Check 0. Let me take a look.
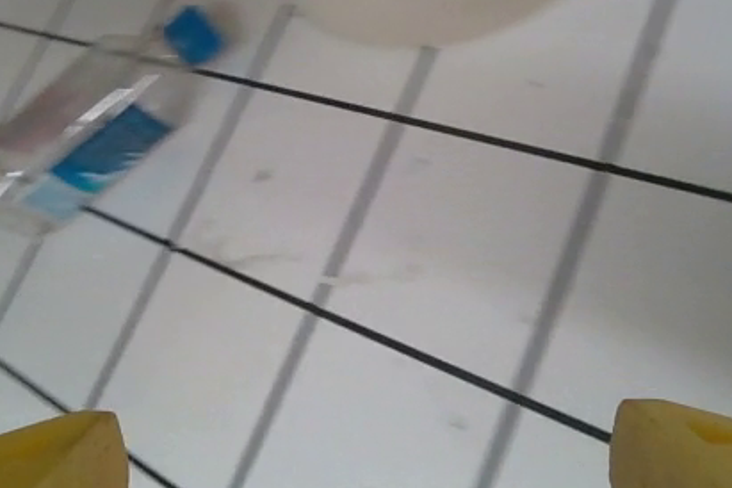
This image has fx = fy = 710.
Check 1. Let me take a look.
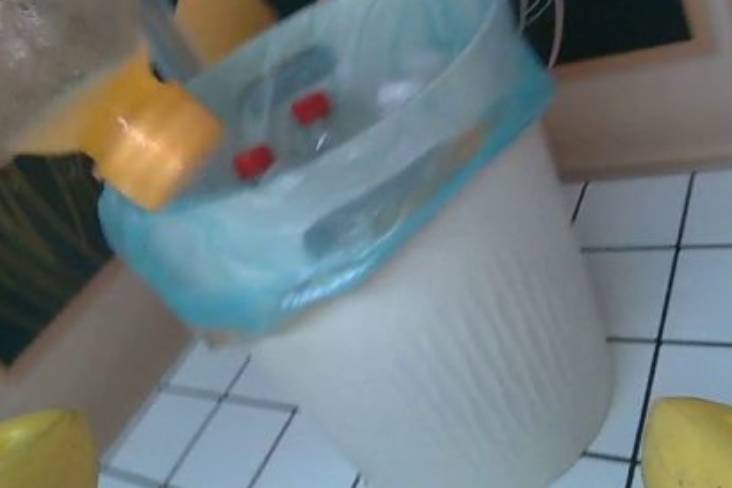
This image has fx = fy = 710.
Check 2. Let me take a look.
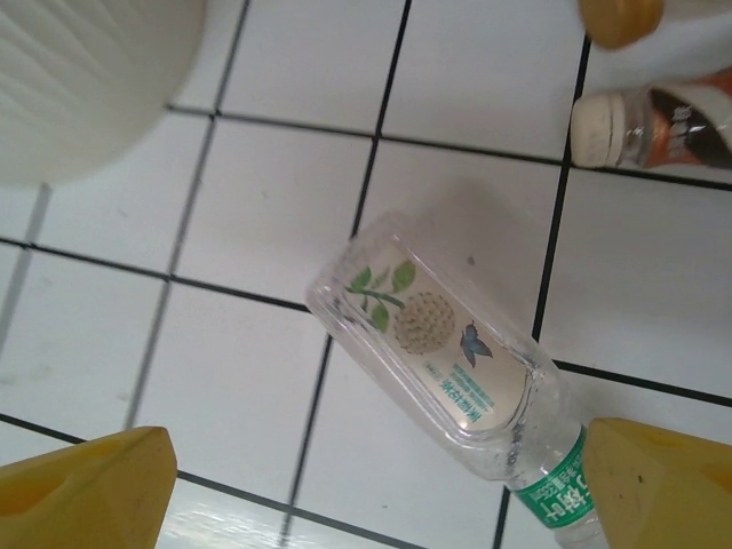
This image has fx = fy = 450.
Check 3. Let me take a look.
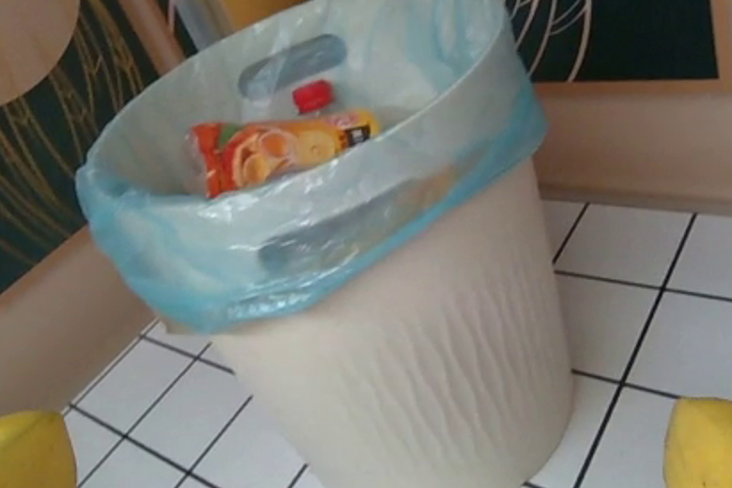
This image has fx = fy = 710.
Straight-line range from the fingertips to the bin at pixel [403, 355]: 292 mm.
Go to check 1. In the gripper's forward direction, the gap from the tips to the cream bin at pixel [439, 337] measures 232 mm.
